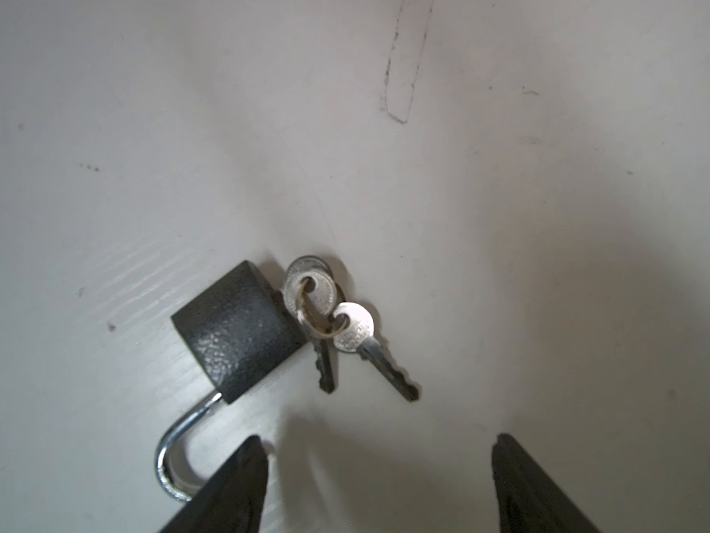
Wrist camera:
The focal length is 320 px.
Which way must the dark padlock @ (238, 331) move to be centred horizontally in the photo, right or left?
right
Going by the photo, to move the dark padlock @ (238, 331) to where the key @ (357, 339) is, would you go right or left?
right
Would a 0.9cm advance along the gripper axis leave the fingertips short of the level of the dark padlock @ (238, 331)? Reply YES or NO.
YES
